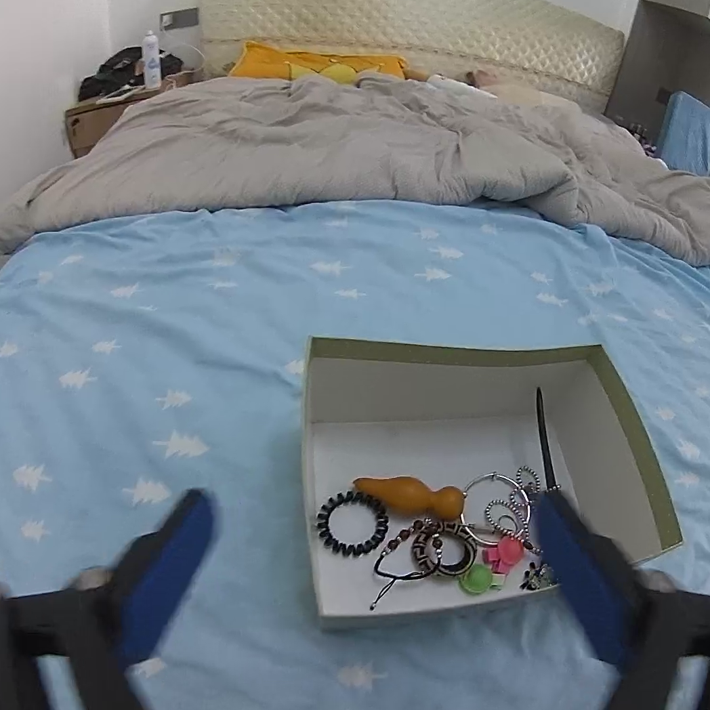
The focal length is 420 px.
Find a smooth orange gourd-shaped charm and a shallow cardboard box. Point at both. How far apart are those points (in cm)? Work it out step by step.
Smooth orange gourd-shaped charm: at (409, 494), depth ≈ 30.6 cm
Shallow cardboard box: at (636, 433), depth ≈ 26.7 cm
Gap in the image plane ≈ 17.7 cm
Depth gap = 30.6 - 26.7 = 3.9 cm
Total distance = sqrt(gap in the image plane^2 + depth gap^2) = sqrt(17.7^2 + 3.9^2) = 18.1 cm
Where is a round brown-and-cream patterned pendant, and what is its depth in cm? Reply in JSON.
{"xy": [444, 552], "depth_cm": 29.6}
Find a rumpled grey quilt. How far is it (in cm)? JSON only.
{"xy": [378, 156], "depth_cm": 61.2}
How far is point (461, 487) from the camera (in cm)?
33.4
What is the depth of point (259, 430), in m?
0.35
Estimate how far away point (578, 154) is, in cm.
85.6
